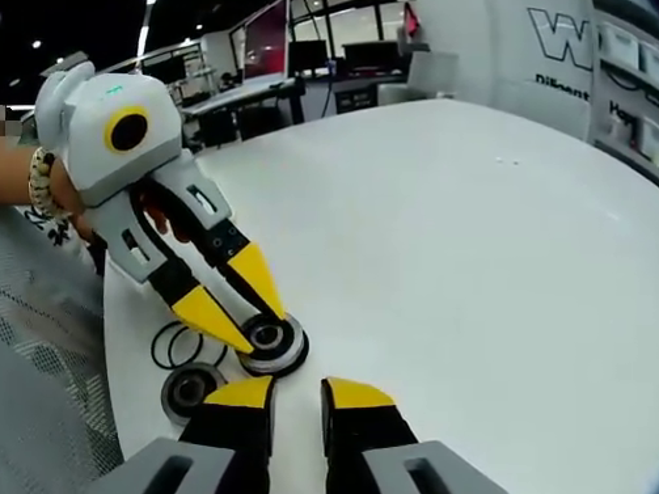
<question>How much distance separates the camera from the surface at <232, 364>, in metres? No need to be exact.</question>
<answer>0.16 metres</answer>
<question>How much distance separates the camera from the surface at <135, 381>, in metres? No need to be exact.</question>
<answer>0.14 metres</answer>
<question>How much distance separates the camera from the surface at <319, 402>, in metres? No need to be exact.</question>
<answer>0.14 metres</answer>
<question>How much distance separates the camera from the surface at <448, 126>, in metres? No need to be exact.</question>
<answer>0.58 metres</answer>
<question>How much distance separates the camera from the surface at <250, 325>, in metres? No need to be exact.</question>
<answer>0.16 metres</answer>
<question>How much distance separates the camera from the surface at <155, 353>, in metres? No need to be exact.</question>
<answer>0.16 metres</answer>
